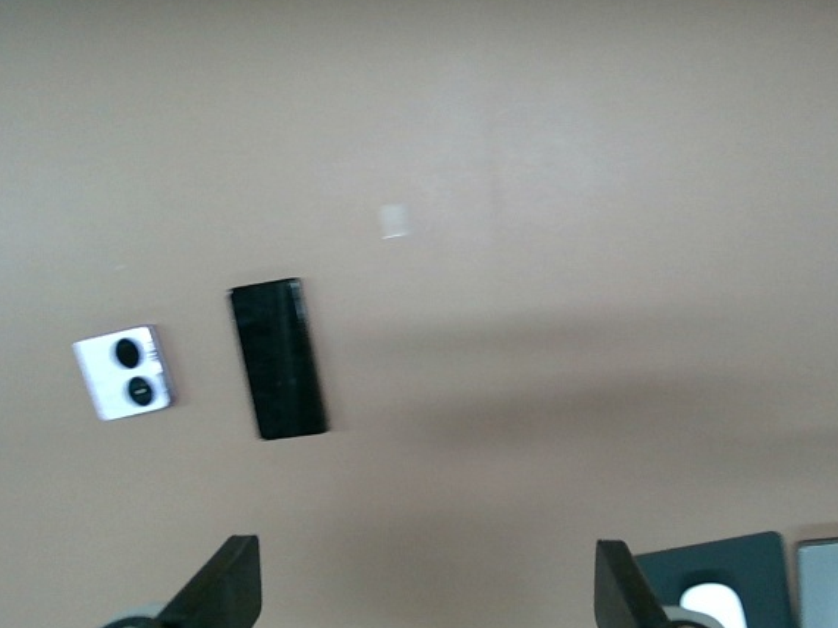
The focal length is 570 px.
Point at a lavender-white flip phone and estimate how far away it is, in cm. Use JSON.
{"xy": [124, 374], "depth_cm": 56.8}
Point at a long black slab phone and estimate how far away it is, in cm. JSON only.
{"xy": [278, 361], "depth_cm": 56.3}
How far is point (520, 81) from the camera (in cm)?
50.6
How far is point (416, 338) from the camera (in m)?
0.555
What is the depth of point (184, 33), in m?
0.517
